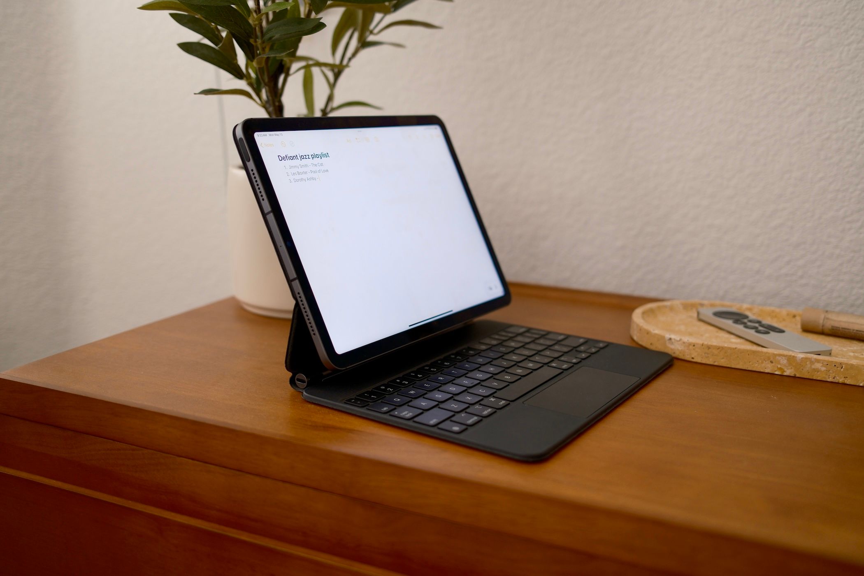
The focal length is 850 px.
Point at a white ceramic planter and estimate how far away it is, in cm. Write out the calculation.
Position in the image: (253, 253)
Endpoints: (231, 168), (270, 315)
Apparent size = √((270 - 231)² + (315 - 168)²) = 152 px
Real size ≈ 13.9 cm
Distance = focal length × real size / apparent size = 850 × 13.9 / 152 = 77.7 cm
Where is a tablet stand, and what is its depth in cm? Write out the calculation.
Position in the image: (303, 354)
Endpoints: (294, 303), (307, 386)
Apparent size = √((307 - 294)² + (386 - 303)²) = 84 px
Real size ≈ 5.9 cm
Distance = focal length × real size / apparent size = 850 × 5.9 / 84 = 59.7 cm
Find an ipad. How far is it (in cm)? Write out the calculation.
Position in the image: (372, 230)
Endpoints: (275, 118), (454, 326)
Apparent size = √((454 - 275)² + (326 - 118)²) = 274 px
Real size ≈ 20.9 cm
Distance = focal length × real size / apparent size = 850 × 20.9 / 274 = 64.8 cm
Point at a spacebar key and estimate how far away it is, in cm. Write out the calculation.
Position in the image: (528, 383)
Endpoints: (496, 397), (563, 370)
Apparent size = √((563 - 496)² + (397 - 370)²) = 72 px
Real size ≈ 5.1 cm
Distance = focal length × real size / apparent size = 850 × 5.1 / 72 = 60.2 cm
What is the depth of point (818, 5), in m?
0.742
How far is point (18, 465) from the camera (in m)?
0.629
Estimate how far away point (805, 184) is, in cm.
77.5
